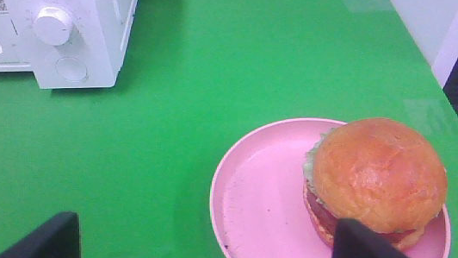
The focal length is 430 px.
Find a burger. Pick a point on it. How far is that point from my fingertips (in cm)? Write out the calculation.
Where the fingertips would meet: pixel (211, 244), depth ≈ 12.0 cm
Burger: pixel (378, 177), depth ≈ 30.8 cm
Forward = object depth - fingertip depth = 30.8 - 12.0 = 18.8 cm
Right of the fingertips ≈ 11.9 cm
Down from the fingertips ≈ 0.0 cm
Total distance = √(forward² + right² + down²) = √(18.8² + 11.9² + 0.0²) = 22.2 cm
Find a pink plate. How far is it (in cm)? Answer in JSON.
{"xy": [266, 227], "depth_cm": 39.0}
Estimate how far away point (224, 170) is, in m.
0.413
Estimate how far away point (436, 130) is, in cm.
46.7
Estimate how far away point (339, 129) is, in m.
0.352
